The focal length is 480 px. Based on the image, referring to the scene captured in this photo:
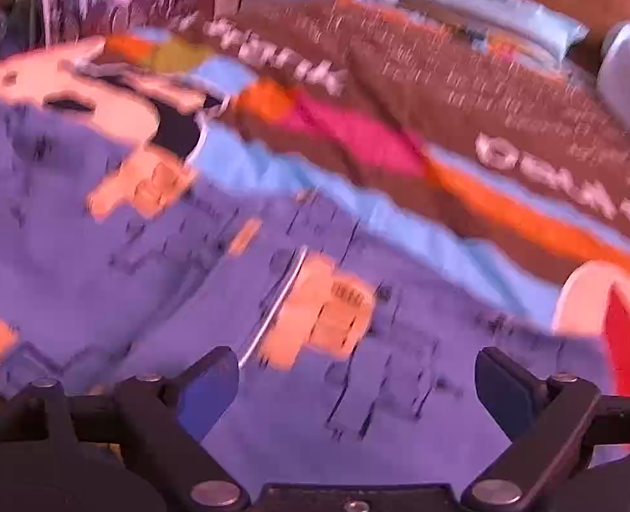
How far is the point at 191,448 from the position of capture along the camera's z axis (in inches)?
2.70

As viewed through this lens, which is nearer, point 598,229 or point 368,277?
point 368,277

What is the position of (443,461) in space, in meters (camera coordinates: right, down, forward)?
(0.051, 0.084, 0.177)

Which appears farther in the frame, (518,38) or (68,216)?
(518,38)

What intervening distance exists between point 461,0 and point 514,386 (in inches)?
57.87

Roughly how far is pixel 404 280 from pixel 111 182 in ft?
0.561

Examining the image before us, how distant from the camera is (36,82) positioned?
33.6 centimetres

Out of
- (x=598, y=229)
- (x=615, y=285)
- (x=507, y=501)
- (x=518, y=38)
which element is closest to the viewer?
(x=507, y=501)

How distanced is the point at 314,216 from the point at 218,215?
0.058 m

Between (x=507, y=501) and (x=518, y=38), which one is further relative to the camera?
(x=518, y=38)

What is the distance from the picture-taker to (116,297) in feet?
0.652

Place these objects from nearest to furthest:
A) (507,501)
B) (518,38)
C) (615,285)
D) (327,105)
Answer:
1. (507,501)
2. (615,285)
3. (327,105)
4. (518,38)

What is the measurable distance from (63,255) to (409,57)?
0.712 m

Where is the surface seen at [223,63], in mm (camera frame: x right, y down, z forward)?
(-105, -214, 501)

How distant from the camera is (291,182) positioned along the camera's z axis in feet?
1.114

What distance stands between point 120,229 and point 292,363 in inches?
4.61

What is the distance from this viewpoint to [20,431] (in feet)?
0.246

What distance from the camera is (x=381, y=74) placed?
0.624 m

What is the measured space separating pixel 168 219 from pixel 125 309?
7.7 cm

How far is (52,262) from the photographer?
7.92 inches

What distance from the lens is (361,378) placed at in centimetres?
20.3

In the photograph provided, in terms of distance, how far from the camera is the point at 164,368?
17.2cm

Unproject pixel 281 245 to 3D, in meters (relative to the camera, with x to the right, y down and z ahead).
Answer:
(-0.017, -0.005, 0.241)
